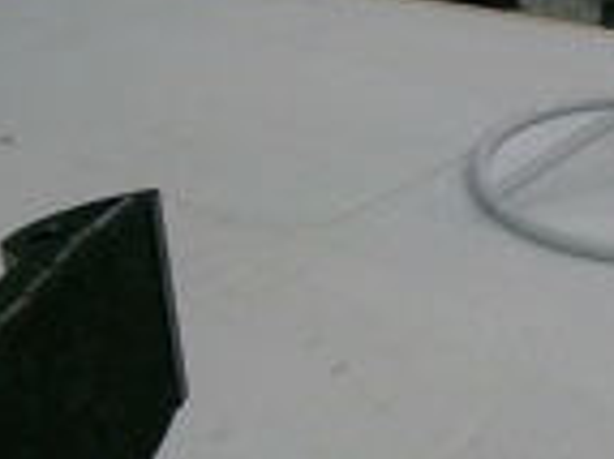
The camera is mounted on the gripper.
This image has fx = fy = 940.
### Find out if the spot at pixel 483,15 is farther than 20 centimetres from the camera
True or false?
True.

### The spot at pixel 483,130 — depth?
Approx. 35.9 centimetres.

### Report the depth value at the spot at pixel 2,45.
Approx. 53.8 centimetres.

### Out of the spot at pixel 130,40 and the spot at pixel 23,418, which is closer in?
The spot at pixel 23,418.

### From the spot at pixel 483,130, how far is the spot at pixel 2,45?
Approx. 29.4 centimetres.

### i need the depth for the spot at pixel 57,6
Approx. 61.0 centimetres.

